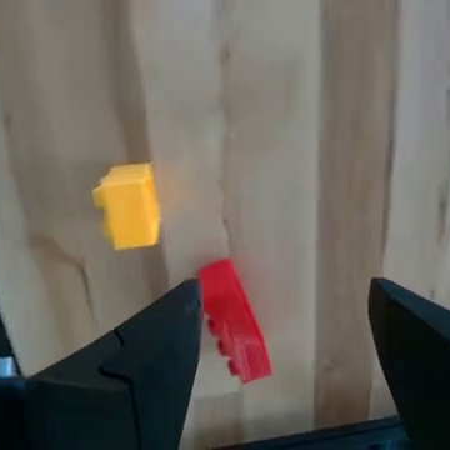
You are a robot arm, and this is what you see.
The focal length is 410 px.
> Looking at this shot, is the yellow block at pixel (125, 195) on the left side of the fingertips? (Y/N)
Y.
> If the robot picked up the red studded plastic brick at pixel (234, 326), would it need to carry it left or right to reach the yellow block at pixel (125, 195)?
Left.
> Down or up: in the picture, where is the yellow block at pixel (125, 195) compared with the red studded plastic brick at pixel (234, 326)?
Up.
